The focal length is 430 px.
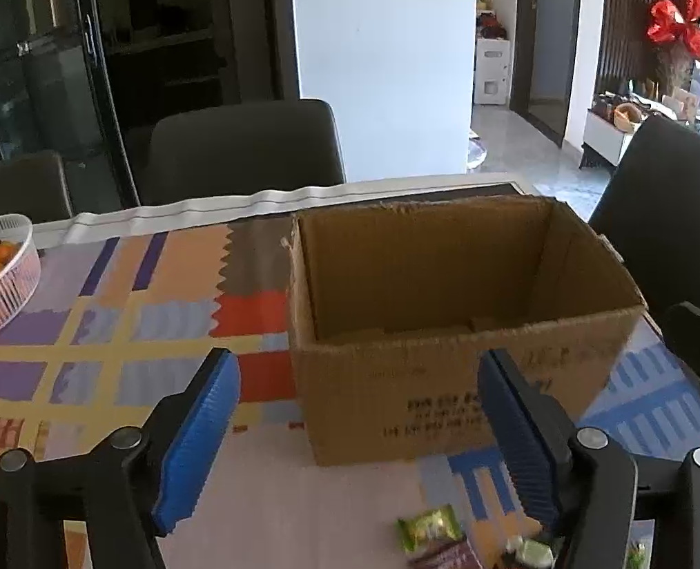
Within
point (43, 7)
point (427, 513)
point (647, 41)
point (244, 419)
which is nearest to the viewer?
point (427, 513)

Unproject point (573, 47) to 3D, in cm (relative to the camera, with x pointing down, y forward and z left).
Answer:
(-147.3, 210.9, -142.4)

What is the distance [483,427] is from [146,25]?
3734 millimetres

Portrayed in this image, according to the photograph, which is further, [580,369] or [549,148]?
[549,148]

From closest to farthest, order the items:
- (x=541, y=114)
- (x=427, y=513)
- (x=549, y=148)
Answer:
(x=427, y=513)
(x=549, y=148)
(x=541, y=114)

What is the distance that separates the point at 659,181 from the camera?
2.104 feet

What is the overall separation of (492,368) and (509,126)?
10.830 feet

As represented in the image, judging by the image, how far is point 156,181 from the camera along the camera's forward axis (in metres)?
0.73

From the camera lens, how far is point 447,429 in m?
0.29

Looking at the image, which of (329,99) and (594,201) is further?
(594,201)

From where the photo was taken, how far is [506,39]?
2.92 meters

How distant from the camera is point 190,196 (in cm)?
74.9

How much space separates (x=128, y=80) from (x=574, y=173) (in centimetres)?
333.4

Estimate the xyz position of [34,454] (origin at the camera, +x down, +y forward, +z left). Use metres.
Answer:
(0.175, 0.307, 0.308)

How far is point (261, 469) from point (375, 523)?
0.10m

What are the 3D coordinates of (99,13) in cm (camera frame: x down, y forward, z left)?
(-94.1, 109.1, 91.5)

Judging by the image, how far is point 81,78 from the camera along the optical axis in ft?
4.00

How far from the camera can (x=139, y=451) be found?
76 mm

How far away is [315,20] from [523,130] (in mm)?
2283

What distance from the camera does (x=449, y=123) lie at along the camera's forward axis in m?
1.39

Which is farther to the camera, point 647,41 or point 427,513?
point 647,41

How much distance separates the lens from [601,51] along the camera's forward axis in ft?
6.07

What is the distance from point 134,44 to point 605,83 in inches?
134.96
